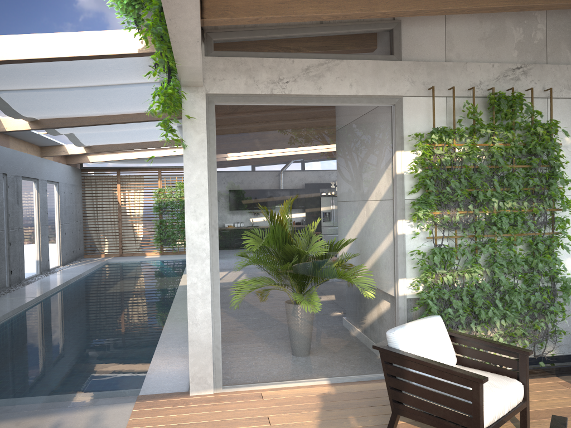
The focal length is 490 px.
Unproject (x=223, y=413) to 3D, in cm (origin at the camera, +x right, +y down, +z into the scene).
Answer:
(-49, 160, 395)

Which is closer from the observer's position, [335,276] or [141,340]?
[335,276]

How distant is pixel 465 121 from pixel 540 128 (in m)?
0.68

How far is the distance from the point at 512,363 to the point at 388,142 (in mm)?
2165

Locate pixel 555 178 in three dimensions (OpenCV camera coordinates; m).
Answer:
(2.57, -0.34, 4.70)

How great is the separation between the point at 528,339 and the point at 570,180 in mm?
1576

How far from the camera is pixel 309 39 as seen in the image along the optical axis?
14.8ft

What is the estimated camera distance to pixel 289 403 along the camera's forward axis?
13.5 feet

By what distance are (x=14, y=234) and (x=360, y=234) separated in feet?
30.6

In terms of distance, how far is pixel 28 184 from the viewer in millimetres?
12220

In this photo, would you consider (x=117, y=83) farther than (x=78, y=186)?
No

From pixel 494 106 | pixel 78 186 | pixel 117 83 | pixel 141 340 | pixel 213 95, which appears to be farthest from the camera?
pixel 78 186

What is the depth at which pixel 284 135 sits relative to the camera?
4498 millimetres

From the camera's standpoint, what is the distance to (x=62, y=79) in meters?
6.44

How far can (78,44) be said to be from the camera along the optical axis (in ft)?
17.7

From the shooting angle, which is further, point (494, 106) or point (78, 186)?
point (78, 186)

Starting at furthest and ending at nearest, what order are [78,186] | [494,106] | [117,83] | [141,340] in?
[78,186] → [117,83] → [141,340] → [494,106]

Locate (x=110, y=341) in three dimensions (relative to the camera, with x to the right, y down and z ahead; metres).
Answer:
(-2.30, 1.68, 6.49)

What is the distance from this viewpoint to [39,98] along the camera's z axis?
784cm

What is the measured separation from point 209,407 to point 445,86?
3.57 m

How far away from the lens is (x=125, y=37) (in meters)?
5.46

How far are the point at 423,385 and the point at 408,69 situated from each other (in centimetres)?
283

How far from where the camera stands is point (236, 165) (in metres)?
4.44
